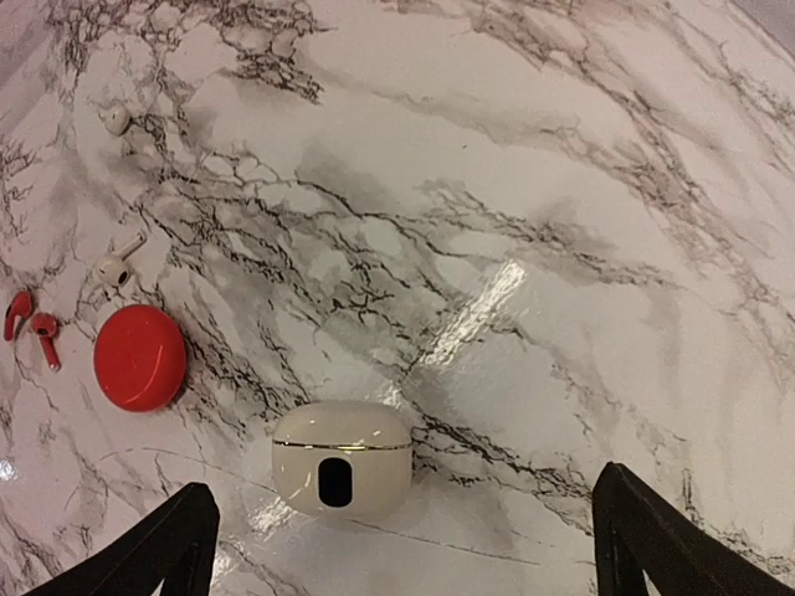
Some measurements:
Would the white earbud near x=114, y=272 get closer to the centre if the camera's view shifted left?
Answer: Yes.
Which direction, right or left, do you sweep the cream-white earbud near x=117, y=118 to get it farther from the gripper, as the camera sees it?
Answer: Left.
